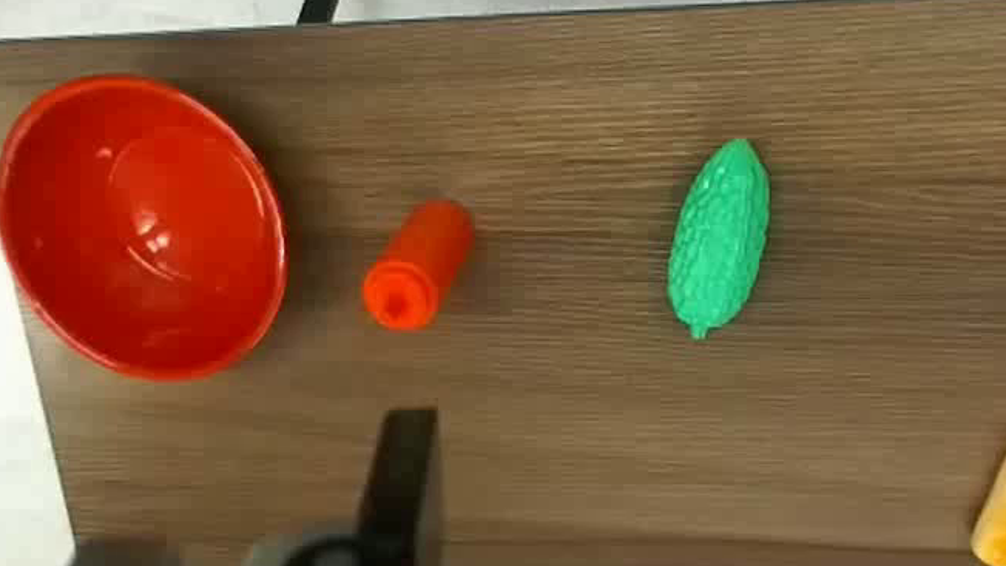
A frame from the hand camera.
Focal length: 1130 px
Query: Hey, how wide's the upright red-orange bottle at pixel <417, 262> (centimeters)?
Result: around 4 centimeters
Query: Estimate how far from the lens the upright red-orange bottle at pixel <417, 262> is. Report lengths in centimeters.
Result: around 52 centimeters
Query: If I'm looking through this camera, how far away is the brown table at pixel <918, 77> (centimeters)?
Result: around 52 centimeters
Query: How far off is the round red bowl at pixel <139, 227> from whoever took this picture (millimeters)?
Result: around 612 millimeters
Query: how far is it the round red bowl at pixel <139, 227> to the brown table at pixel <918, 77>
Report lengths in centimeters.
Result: around 41 centimeters
